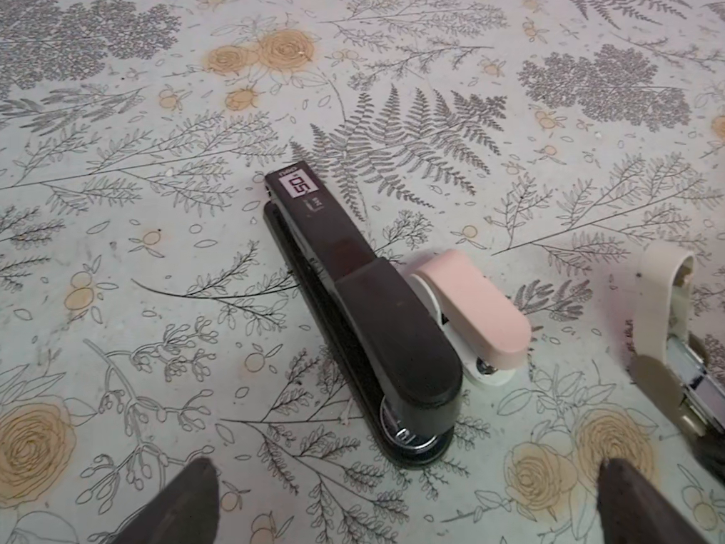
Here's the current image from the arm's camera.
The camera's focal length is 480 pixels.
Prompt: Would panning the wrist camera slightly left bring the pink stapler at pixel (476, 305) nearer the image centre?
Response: No

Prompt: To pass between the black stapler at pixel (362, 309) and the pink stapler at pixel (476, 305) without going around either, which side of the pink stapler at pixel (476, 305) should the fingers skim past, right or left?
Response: Left

